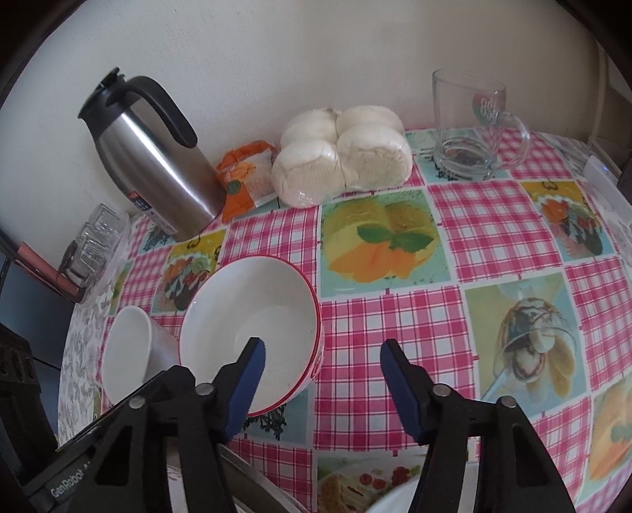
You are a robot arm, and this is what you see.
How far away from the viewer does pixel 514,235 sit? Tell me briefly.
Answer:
About 17.5 centimetres.
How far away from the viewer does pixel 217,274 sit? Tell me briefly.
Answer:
About 17.8 centimetres.
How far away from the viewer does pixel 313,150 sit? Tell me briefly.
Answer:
About 20.8 centimetres.
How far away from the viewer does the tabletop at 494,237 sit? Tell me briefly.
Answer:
About 18.2 centimetres.
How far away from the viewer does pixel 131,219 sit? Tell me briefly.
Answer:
About 47.9 centimetres.
